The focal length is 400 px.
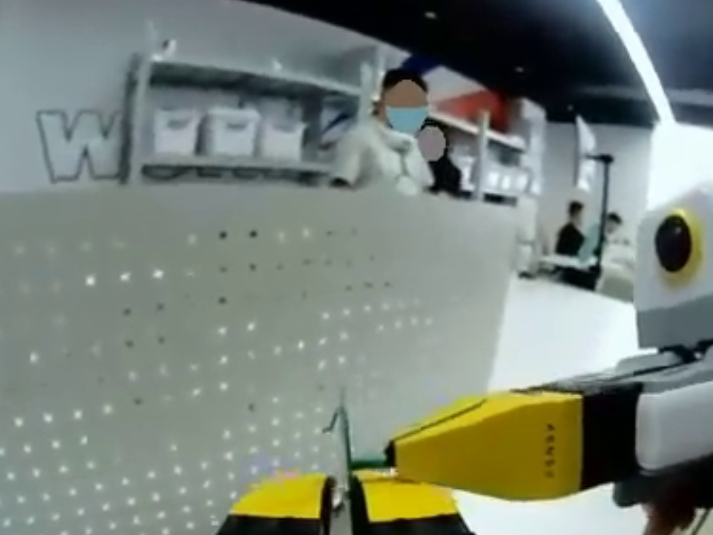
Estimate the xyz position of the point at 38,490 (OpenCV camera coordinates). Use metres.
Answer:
(-0.262, 0.183, 0.217)

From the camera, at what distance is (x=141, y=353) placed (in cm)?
26.8

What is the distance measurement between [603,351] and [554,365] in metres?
0.252

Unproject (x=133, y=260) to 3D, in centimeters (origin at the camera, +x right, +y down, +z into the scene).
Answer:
(-15.7, -0.6, 25.4)

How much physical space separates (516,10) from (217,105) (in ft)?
8.388

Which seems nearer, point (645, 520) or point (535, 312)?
point (645, 520)

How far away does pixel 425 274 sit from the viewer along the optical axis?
45.9 cm

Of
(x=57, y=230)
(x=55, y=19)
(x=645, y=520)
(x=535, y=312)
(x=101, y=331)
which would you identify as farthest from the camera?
(x=55, y=19)

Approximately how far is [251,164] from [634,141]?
16.073 feet

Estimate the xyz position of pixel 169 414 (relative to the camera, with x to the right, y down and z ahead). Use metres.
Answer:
(-0.153, 0.120, 0.291)

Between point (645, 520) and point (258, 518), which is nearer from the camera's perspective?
point (258, 518)

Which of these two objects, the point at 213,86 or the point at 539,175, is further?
the point at 539,175

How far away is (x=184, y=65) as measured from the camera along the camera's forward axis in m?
1.911

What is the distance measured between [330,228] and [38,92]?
105.93 inches

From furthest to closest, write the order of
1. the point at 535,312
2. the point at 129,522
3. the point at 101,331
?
the point at 535,312, the point at 129,522, the point at 101,331

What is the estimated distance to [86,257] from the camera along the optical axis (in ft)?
0.755

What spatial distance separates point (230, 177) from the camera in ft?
9.076

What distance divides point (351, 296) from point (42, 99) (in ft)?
8.835

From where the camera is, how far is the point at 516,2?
2.593 metres

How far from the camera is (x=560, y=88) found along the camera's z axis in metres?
4.132

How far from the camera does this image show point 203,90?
96.55 inches

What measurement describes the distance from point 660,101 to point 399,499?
5082mm

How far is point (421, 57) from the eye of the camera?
3.718 metres
